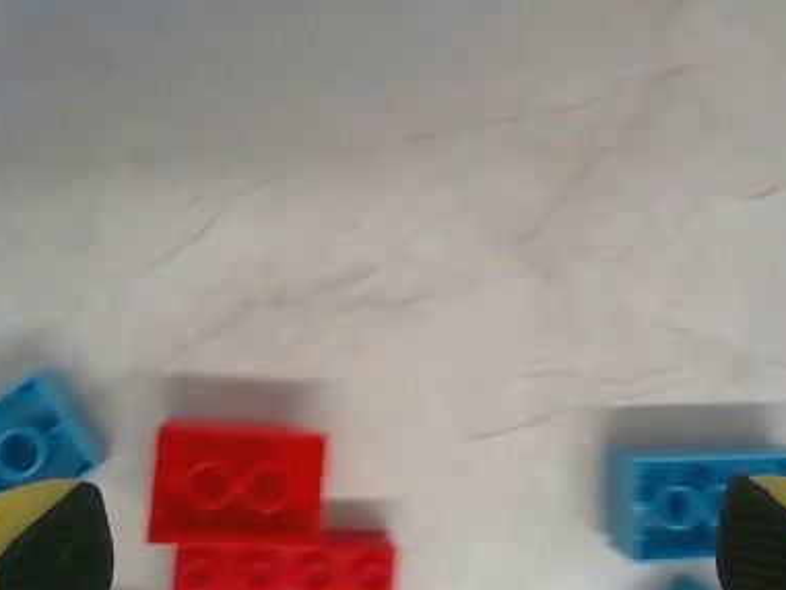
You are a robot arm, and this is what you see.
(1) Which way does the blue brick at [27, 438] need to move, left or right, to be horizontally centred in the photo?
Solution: right
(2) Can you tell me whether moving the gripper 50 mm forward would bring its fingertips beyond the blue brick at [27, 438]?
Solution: no
